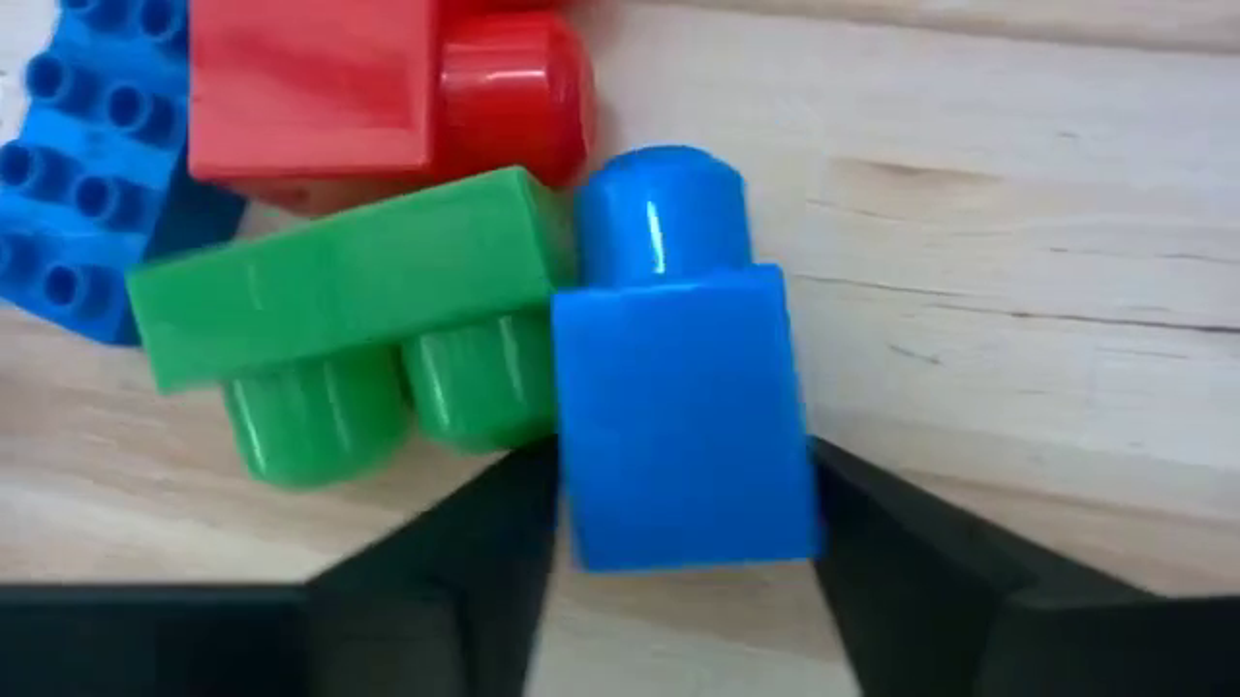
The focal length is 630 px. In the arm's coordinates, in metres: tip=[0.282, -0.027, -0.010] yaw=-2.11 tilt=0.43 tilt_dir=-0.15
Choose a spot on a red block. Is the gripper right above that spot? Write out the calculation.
Red block: pixel (378, 88)
Spot straight below the gripper: (681, 458)
Offset right in the image: about -0.041 m
Offset up in the image: about 0.056 m
Image right, in the arm's axes = (cos(yaw), sin(yaw)) = (cos(-2.11), sin(-2.11)) = (-0.513, -0.858)
Image up, in the arm's axes = (-sin(yaw), cos(yaw)) = (0.858, -0.513)
Move = offset right * image right + offset up * image up = -0.041 * (-0.513, -0.858) + 0.056 * (0.858, -0.513) = (0.069, 0.006) m
Target = tip + move = (0.282, -0.027) + (0.069, 0.006) = (0.351, -0.021) m
Length of the move = sqrt(0.069^2 + 0.006^2) = 0.069 m
Lined up (within 0.02 m)? 0.069 >= 0.02, so no
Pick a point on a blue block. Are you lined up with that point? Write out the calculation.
Blue block: pixel (677, 368)
Spot straight below the gripper: (681, 458)
Offset right in the image: about 0.002 m
Offset up in the image: about 0.015 m
Image right, in the arm's axes = (cos(yaw), sin(yaw)) = (cos(-2.11), sin(-2.11)) = (-0.513, -0.858)
Image up, in the arm's axes = (-sin(yaw), cos(yaw)) = (0.858, -0.513)
Move = offset right * image right + offset up * image up = 0.002 * (-0.513, -0.858) + 0.015 * (0.858, -0.513) = (0.012, -0.009) m
Target = tip + move = (0.282, -0.027) + (0.012, -0.009) = (0.294, -0.036) m
Length of the move = sqrt(0.012^2 + (-0.009)^2) = 0.015 m
Lined up (within 0.02 m)? 0.015 < 0.02, so yes
